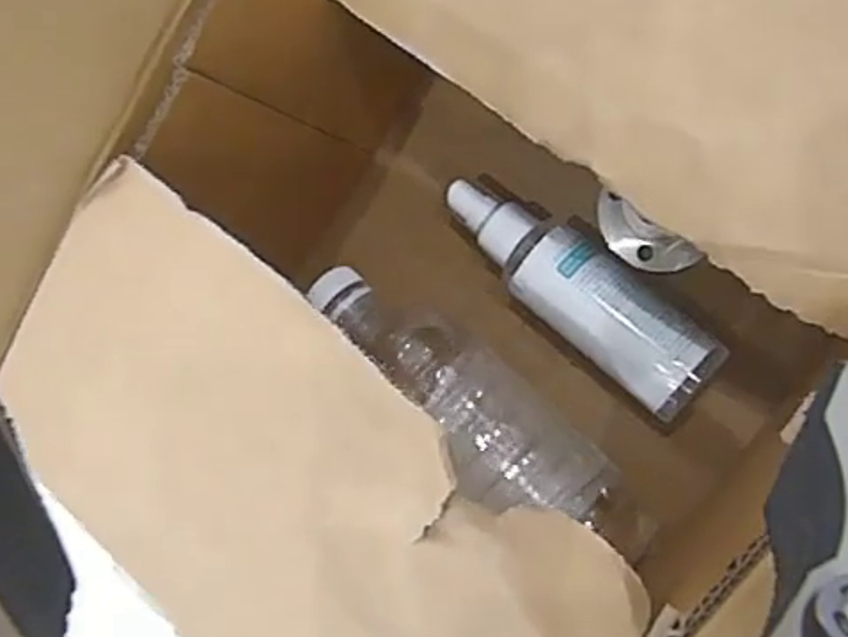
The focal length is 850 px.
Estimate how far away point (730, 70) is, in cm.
24.0
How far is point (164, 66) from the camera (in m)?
0.30
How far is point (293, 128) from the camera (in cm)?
36.7
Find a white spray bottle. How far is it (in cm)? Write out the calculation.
Position in the image: (598, 302)
Endpoints: (453, 183), (700, 391)
Span in pixels = √((700 - 453)² + (391 - 183)²) = 323 px
Physical span ≈ 14.0 cm
Distance = focal length × physical span / span in pixels = 850 × 14.0 / 323 = 36.8 cm
